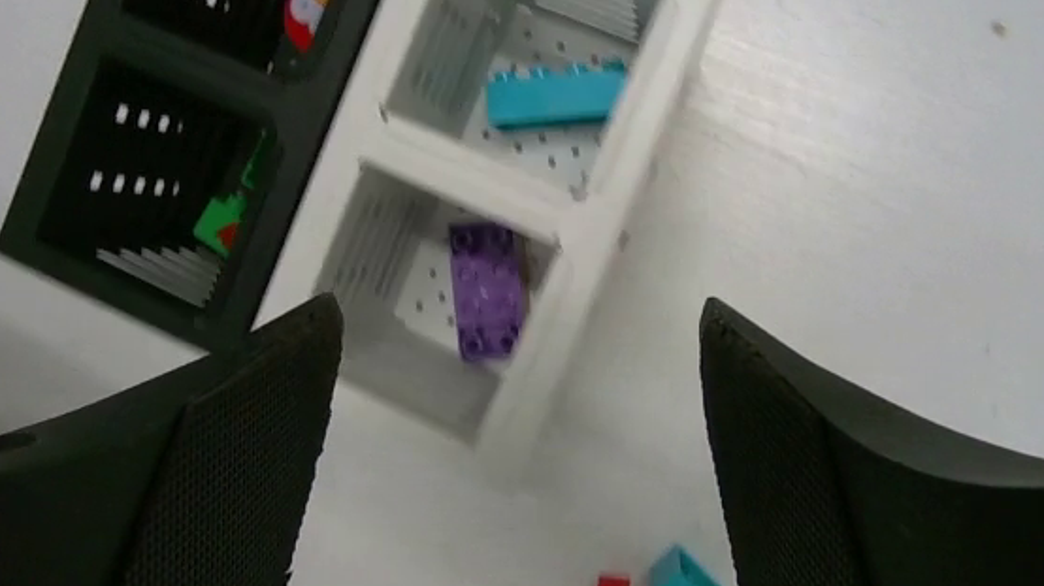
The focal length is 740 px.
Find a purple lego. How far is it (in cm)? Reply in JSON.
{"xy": [487, 283], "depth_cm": 33.5}
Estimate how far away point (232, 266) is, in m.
0.262
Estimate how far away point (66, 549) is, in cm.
6.5
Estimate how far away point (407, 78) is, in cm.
26.3
